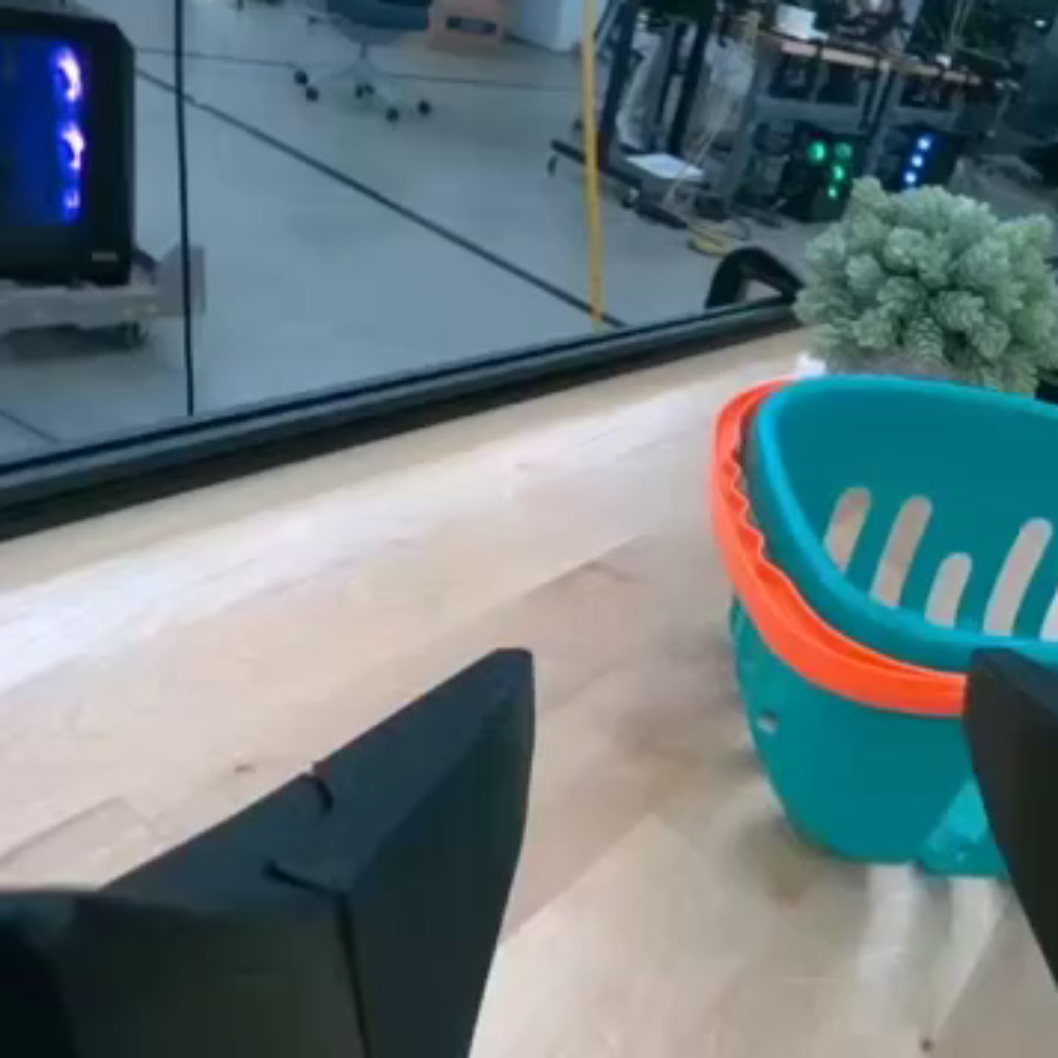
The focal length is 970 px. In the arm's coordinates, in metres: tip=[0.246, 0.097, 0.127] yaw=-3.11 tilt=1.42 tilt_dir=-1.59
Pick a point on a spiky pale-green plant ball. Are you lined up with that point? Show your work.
Spiky pale-green plant ball: at (931, 298)
Where the gripper would land if lowered straight down: below the picture
Offset right in the picture: about 0.133 m
Offset up in the picture: about 0.391 m
Picture right, in the arm's axes = (cos(yaw), sin(yaw)) = (cos(-3.11), sin(-3.11)) = (-1.000, -0.032)
Picture up, in the arm's axes = (-sin(yaw), cos(yaw)) = (0.032, -1.000)
Move = offset right * picture right + offset up * picture up = 0.133 * (-1.000, -0.032) + 0.391 * (0.032, -1.000) = (-0.120, -0.395) m
Target = tip + move = (0.246, 0.097) + (-0.120, -0.395) = (0.126, -0.298) m
Distance to move = sqrt((-0.120)^2 + (-0.395)^2) = 0.413 m
Lined up (within 0.02 m)? 0.413 >= 0.02, so no
